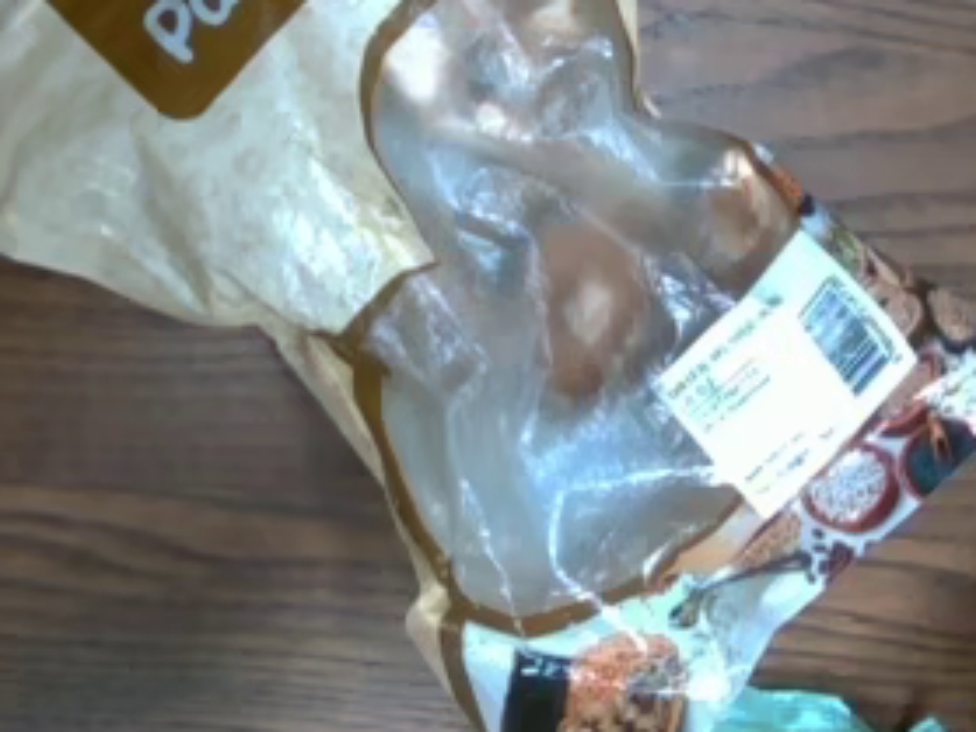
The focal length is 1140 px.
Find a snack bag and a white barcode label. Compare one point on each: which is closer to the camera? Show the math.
Snack bag: at (260, 96), depth ≈ 20.0 cm
White barcode label: at (771, 390), depth ≈ 23.3 cm
Depths: 20.0 < 23.3
Closer: snack bag
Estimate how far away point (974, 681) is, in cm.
28.8
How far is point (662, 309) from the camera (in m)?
0.232
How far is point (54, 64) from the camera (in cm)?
20.7
